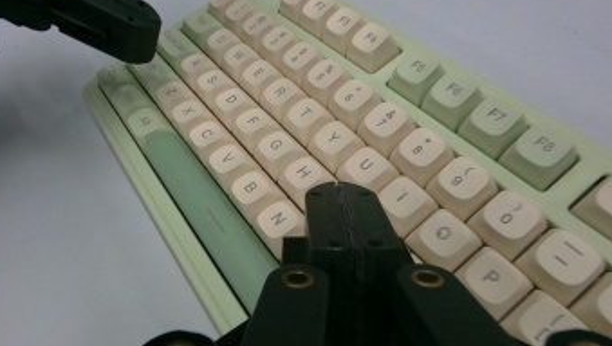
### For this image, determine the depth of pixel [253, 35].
Roughly 20 cm.

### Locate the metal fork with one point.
There isn't a metal fork in this view.

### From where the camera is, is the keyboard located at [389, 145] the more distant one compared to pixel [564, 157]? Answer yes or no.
Yes.

